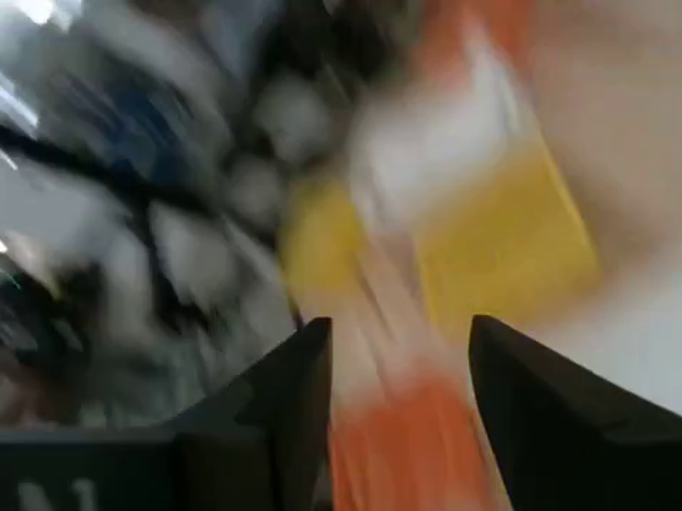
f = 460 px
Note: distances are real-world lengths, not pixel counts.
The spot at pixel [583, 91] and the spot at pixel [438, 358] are 26.9 cm apart.
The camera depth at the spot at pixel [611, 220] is 34.7 cm.
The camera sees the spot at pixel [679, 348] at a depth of 28.7 cm.
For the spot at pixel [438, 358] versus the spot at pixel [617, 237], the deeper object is the spot at pixel [438, 358].
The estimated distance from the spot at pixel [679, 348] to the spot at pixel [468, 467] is 17.7 cm.
